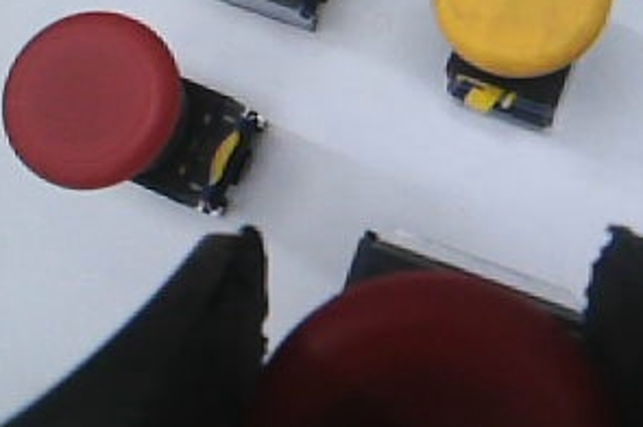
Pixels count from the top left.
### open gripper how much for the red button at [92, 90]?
approximately 1.5 inches

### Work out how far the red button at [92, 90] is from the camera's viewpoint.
approximately 9.0 inches

